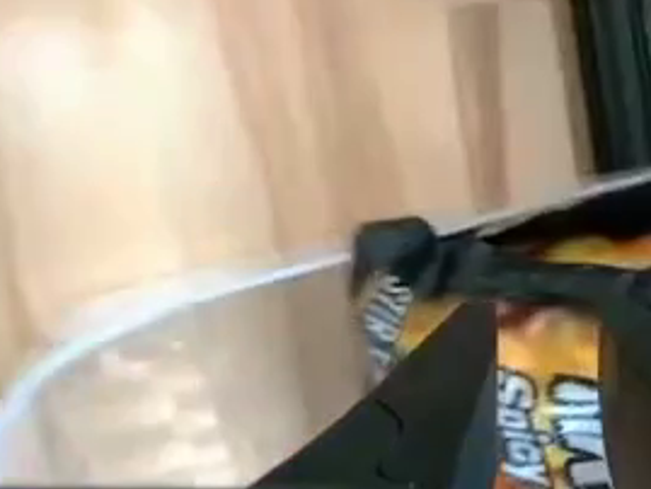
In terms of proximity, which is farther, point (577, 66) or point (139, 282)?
point (577, 66)

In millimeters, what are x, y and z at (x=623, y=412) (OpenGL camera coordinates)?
(36, -21, -91)

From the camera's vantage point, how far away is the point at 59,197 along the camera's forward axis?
0.193m

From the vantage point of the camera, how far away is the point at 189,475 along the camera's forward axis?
20.8cm

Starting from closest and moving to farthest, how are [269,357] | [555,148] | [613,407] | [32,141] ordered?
[613,407]
[32,141]
[269,357]
[555,148]

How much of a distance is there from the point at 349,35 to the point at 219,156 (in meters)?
0.050

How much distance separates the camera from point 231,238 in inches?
8.20

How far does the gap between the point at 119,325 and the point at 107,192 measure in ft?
0.105

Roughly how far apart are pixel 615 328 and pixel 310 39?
0.469 feet

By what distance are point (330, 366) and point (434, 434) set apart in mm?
153

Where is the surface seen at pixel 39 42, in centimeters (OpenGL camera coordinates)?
(-6.3, 4.6, -18.9)

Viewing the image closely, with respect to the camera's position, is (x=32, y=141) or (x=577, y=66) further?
(x=577, y=66)

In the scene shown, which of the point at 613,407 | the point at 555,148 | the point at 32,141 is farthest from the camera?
the point at 555,148

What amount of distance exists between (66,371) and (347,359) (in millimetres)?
71

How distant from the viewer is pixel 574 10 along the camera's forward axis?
0.243 m

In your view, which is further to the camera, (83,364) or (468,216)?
(468,216)

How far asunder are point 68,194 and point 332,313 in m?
0.073

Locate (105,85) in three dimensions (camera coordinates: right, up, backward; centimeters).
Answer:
(-5.1, 3.8, -19.5)

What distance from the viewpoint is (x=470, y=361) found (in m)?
0.083

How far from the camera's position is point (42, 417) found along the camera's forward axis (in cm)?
19.5

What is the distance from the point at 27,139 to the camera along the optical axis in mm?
190

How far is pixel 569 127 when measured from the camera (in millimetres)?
247

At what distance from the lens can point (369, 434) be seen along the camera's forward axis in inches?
2.66
